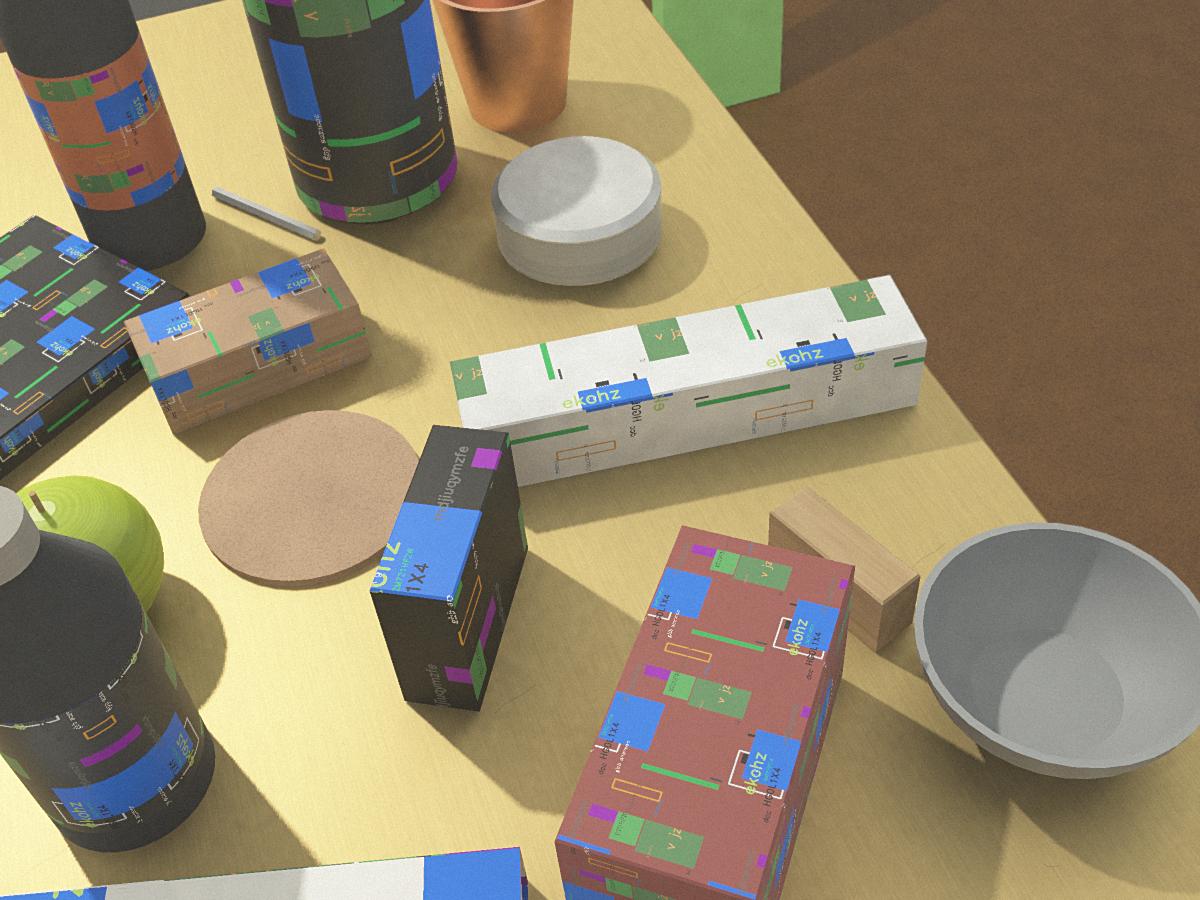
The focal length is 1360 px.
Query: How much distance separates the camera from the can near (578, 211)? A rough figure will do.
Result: The camera is 661 millimeters from the can near (578, 211).
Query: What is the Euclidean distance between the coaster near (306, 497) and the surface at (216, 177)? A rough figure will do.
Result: Approximately 257 millimeters.
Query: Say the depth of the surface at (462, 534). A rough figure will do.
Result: About 481 millimeters from the camera.
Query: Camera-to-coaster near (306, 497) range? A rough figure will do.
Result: The depth is 589 millimeters.
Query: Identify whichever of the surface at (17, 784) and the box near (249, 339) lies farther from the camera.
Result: It's the box near (249, 339).
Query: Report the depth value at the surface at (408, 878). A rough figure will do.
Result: 445 millimeters, roughly.
